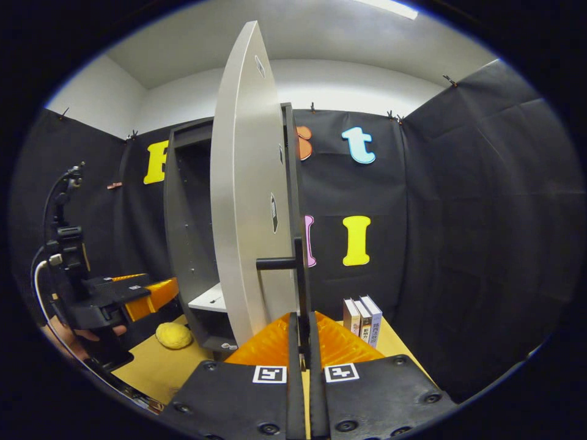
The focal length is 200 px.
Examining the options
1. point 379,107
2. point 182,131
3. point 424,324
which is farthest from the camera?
point 379,107

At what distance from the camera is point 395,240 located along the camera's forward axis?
3.480 feet

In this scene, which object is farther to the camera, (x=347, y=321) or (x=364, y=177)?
(x=364, y=177)

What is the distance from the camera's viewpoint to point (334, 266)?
105.3cm

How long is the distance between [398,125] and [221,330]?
1651 millimetres

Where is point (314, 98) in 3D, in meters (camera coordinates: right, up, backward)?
(0.139, 0.941, -1.089)

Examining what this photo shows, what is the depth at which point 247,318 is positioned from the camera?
0.102 meters

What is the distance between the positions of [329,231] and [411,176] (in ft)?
2.095

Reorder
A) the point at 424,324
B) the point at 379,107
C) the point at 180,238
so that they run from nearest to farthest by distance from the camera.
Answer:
the point at 180,238 → the point at 424,324 → the point at 379,107

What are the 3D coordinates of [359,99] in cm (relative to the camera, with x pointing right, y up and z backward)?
(46.7, 98.3, -109.6)

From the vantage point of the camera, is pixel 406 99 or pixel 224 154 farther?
pixel 406 99

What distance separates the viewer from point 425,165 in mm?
874

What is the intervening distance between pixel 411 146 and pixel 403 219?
0.527 meters

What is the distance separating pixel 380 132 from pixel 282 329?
1.330 meters

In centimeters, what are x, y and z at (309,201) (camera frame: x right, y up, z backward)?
(8.7, 11.4, -104.6)

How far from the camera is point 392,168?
3.485 feet

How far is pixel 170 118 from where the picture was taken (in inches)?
37.55

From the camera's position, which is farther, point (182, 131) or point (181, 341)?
point (181, 341)

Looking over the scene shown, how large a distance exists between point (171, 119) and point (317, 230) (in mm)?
1256

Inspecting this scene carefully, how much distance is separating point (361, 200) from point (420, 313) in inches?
33.48

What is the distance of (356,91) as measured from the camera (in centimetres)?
109.8

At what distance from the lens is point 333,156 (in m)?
1.049

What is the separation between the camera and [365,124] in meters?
1.065
